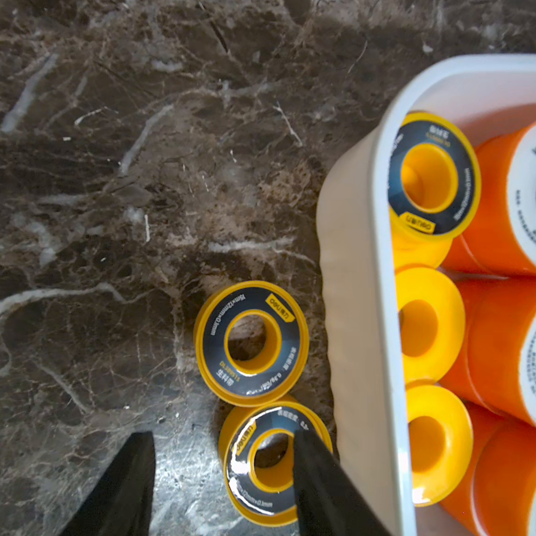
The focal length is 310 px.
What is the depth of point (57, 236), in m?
0.15
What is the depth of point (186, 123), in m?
0.16
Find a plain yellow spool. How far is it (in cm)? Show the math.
Position in the image: (440, 430)
Edge pixels: (437, 386), (444, 497)
Size in pixels = √((444 − 437)² + (497 − 386)²) = 111 px
Actual size ≈ 5.4 cm
Distance = focal length × actual size / size in pixels = 310 × 5.4 / 111 = 15.1 cm
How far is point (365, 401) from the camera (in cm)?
13.1
